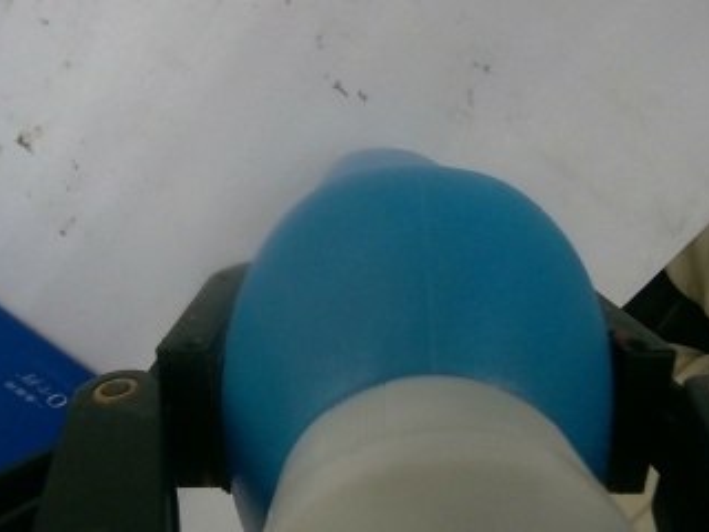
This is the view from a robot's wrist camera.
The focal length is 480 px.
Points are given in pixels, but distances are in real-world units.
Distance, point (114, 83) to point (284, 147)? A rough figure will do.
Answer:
7 centimetres.
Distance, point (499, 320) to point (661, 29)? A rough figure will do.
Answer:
17 centimetres.
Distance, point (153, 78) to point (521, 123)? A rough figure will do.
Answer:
15 centimetres.
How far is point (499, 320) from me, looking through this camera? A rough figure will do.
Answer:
7 centimetres.
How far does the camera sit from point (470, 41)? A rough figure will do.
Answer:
19 centimetres.
